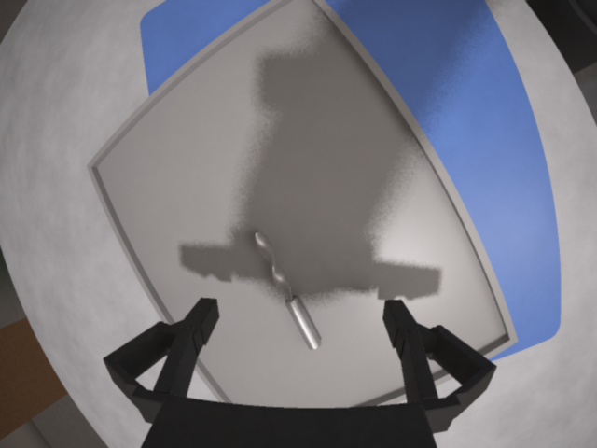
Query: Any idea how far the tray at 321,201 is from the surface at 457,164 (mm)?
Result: roughly 92 mm
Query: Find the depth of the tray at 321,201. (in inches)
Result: roughly 7.4 in
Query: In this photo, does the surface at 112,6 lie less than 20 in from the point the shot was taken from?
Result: yes
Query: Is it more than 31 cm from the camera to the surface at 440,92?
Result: no
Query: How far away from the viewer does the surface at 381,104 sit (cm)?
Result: roughly 17.2 cm
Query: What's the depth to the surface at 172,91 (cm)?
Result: roughly 20.2 cm
